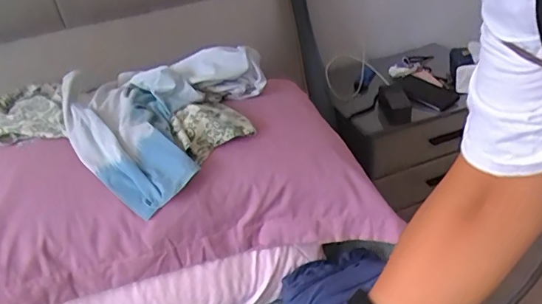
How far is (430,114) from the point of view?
4.142 ft

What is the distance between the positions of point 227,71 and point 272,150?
17.6 cm

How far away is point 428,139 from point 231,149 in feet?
2.284

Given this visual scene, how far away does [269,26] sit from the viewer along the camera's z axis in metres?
1.109

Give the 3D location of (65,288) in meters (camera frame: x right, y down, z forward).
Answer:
(-0.293, 0.195, 0.692)

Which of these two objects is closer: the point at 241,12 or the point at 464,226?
the point at 464,226

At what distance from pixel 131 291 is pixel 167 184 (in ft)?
0.607

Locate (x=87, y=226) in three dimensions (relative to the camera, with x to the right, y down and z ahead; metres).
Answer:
(-0.270, 0.110, 0.714)

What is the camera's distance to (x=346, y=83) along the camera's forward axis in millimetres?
1350

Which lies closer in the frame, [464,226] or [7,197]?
[464,226]

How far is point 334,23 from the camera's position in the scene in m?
1.302

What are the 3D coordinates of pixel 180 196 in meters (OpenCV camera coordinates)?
(-0.132, 0.065, 0.708)

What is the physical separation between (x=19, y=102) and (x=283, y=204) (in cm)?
51.7

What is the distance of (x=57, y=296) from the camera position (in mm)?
688

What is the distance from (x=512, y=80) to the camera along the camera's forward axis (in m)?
0.305

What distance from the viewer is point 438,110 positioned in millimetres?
1257

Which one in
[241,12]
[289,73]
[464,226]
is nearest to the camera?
[464,226]

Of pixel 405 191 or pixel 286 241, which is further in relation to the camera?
pixel 405 191

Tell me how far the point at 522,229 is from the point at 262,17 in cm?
82.3

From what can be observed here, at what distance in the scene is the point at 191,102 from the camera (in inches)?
32.38

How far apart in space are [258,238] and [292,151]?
6.05 inches

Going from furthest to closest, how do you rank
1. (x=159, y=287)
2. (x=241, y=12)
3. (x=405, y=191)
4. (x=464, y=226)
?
(x=405, y=191) → (x=241, y=12) → (x=159, y=287) → (x=464, y=226)

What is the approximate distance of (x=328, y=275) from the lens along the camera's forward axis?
32.36 inches
